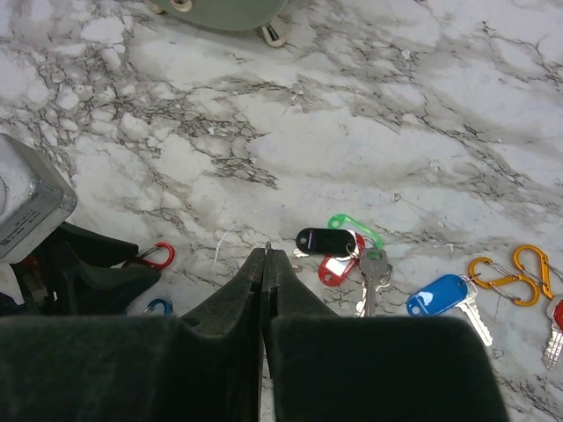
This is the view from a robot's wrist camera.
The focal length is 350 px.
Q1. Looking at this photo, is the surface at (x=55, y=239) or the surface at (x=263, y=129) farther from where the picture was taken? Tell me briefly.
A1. Probably the surface at (x=263, y=129).

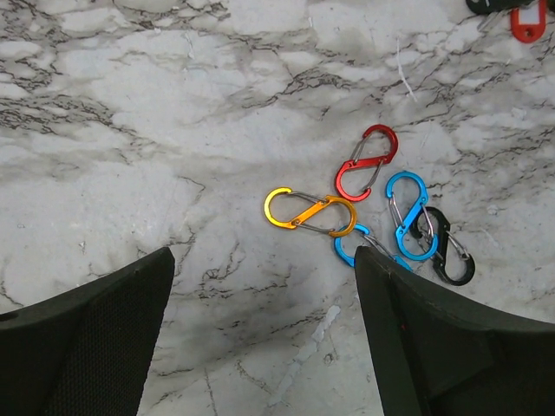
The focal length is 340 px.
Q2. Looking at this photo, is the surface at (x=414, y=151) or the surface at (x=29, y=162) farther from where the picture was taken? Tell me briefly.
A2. Probably the surface at (x=414, y=151).

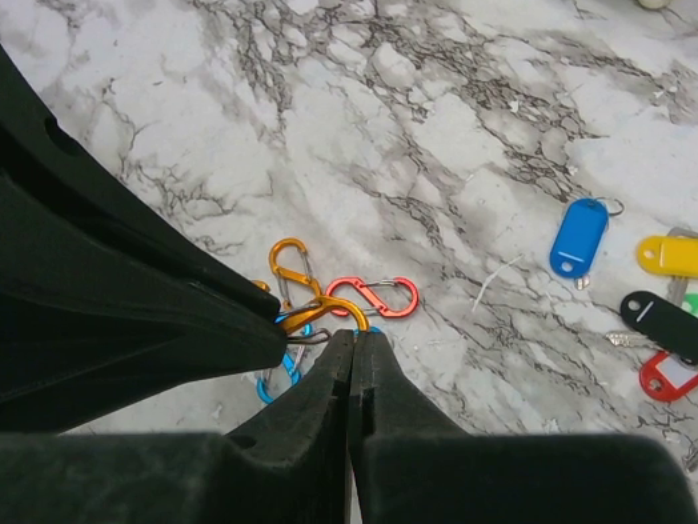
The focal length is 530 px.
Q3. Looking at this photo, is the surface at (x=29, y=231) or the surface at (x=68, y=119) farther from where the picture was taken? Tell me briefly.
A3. Probably the surface at (x=68, y=119).

